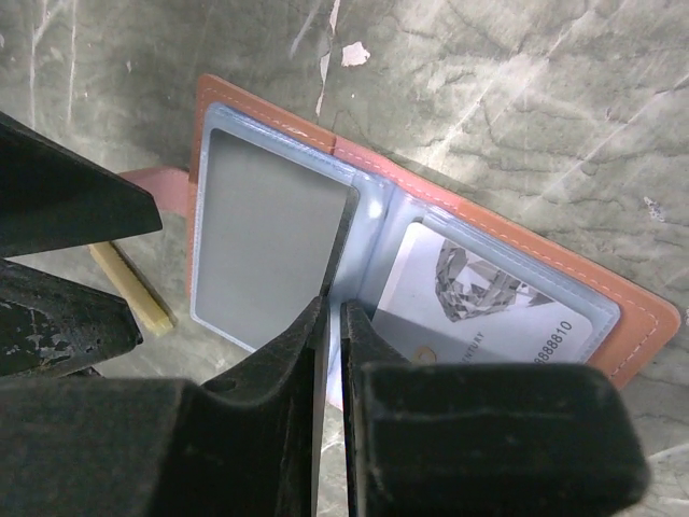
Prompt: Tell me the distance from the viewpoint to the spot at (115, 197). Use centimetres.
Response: 14.2 centimetres

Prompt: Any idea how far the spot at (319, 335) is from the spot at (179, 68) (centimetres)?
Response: 11.6 centimetres

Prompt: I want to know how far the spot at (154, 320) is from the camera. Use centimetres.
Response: 21.7 centimetres

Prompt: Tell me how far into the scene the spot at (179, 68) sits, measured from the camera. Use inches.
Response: 6.1 inches

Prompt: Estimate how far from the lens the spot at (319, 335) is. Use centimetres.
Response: 10.9 centimetres

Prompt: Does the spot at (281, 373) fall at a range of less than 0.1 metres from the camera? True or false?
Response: true

